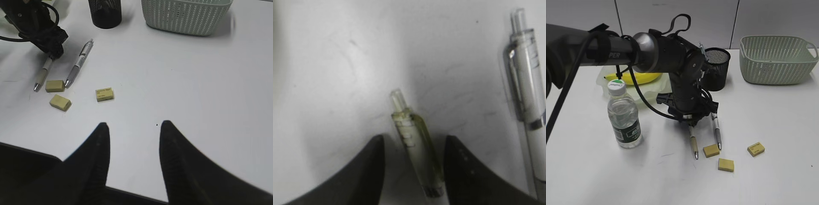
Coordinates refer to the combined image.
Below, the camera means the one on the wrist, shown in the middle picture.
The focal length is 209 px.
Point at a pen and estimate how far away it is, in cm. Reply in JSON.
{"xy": [415, 147], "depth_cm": 11.5}
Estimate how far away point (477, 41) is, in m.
0.116
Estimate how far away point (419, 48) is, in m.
0.116
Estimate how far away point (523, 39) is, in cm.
11.2
